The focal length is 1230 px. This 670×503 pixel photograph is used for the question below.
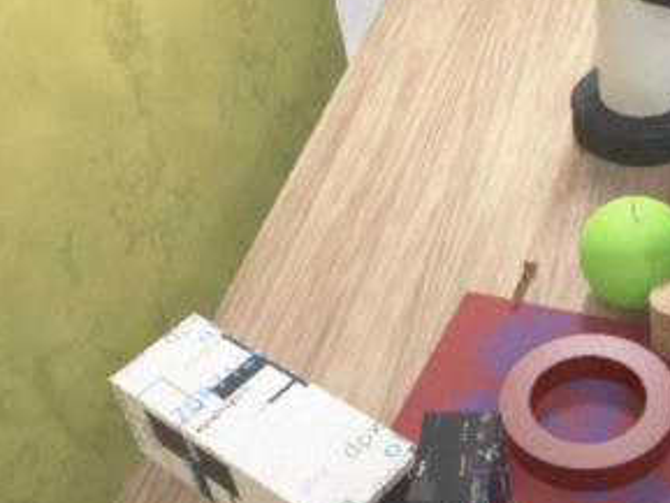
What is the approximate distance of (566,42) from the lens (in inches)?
44.71

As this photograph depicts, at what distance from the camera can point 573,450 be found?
74.7cm

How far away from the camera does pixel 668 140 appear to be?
955 millimetres

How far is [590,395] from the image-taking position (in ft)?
2.656

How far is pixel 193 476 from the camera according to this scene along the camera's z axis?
31.48 inches

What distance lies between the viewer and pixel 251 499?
2.443 ft

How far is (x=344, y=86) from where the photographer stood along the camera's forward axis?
114.6 cm
